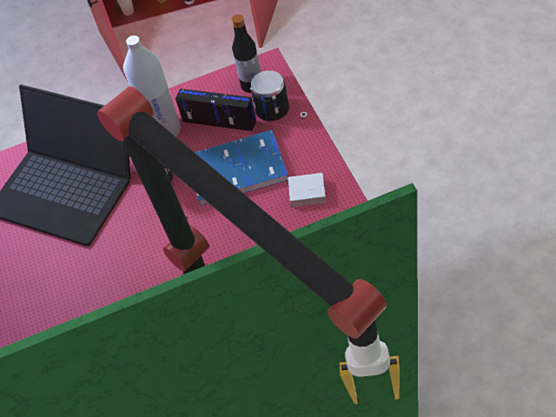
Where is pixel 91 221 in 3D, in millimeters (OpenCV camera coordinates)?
(-446, 32, 2132)

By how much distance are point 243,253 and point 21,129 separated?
2.236 meters

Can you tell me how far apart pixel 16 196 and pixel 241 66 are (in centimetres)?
64.9

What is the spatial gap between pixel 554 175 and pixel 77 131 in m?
1.763

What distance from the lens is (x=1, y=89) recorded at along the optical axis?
3.779 meters

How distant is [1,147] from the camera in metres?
3.579

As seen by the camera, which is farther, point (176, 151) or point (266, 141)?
point (266, 141)

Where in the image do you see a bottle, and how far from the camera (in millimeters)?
(150, 83), 2106 millimeters

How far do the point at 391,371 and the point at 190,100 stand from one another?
950 millimetres

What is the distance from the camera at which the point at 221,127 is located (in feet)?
7.454

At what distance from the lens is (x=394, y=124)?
3.384 metres

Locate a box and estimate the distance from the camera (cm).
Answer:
(307,189), 208.7 cm

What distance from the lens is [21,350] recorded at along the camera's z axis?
1.600 meters

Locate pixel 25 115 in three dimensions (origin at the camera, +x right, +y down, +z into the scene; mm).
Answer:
(-634, -232, 2235)

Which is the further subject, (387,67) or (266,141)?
(387,67)

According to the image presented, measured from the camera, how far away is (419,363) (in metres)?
2.797

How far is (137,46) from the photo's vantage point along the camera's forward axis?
2047 mm

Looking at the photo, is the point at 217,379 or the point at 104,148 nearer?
the point at 217,379

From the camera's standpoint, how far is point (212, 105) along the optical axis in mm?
2210
